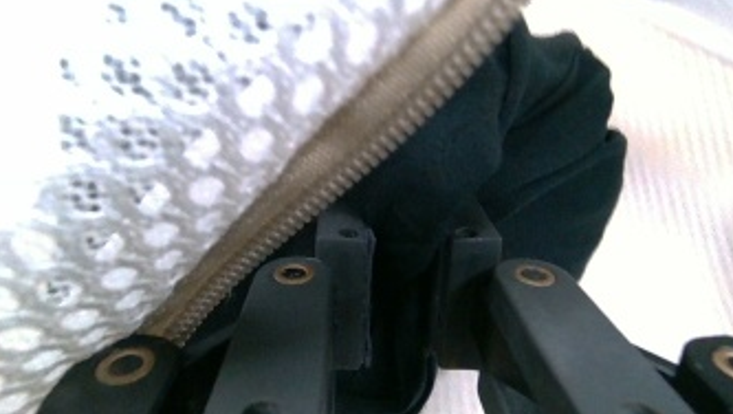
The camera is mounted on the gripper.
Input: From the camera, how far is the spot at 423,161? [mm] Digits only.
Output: 83
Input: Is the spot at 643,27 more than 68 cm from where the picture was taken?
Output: No.
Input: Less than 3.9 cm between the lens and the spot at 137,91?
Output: No.
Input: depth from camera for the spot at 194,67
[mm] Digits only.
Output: 54
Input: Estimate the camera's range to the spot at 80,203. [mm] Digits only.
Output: 57
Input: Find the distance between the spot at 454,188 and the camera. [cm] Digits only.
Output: 8.3
